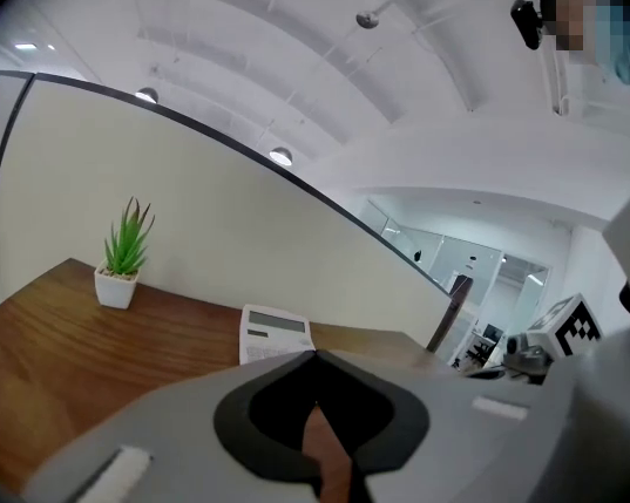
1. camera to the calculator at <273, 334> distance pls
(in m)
Roughly 0.237 m from the viewpoint.
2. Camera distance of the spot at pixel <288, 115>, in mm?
I'd say 3439 mm.
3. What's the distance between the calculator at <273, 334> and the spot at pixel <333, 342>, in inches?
Approximately 6.5 in.
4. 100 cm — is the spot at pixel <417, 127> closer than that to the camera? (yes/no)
no
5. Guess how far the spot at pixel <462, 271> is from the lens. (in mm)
Roughly 2848 mm.
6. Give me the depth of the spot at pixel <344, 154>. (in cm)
It's 381.3 cm away.
